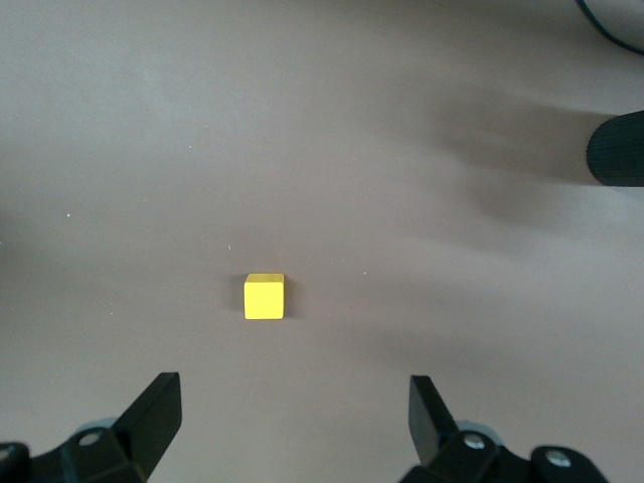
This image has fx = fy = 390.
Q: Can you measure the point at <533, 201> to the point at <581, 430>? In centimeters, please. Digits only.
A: 37.5
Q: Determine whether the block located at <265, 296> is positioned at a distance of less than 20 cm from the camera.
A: No.
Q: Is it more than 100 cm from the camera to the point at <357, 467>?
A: No.
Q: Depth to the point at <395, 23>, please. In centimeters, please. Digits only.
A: 49.6
